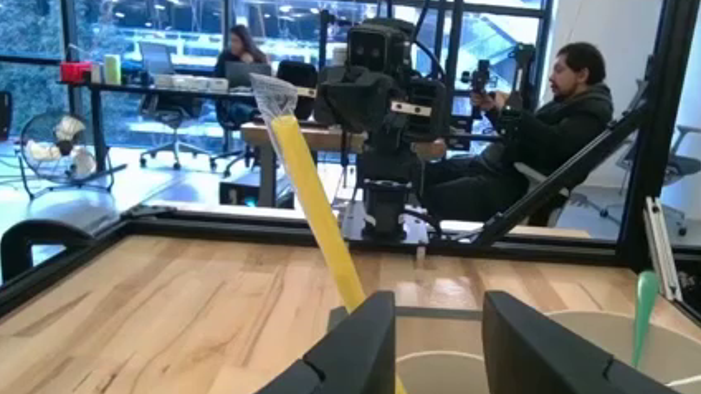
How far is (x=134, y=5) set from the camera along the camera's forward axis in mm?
4258

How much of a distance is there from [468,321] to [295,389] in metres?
0.54

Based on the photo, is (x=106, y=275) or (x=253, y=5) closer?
(x=106, y=275)

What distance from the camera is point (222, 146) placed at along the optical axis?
398.9 cm

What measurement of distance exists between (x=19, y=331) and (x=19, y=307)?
0.06 meters

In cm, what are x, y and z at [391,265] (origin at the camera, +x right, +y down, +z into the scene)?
(5.6, 9.5, 73.1)

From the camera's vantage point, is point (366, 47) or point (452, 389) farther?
point (366, 47)

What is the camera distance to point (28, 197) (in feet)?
12.84

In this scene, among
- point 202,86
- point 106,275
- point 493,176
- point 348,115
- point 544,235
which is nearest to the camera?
point 348,115

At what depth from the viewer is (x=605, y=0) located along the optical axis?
153.51 inches

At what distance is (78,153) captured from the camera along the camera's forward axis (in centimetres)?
382.4

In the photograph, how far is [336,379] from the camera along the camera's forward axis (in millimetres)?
68

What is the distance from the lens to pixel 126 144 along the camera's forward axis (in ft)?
13.44

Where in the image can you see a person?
[557,115]

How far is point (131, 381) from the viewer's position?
1.452 feet

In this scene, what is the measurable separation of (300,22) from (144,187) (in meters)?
1.76

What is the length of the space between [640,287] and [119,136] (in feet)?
13.67

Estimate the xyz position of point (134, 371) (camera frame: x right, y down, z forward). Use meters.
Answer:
(-0.181, 0.147, 0.456)
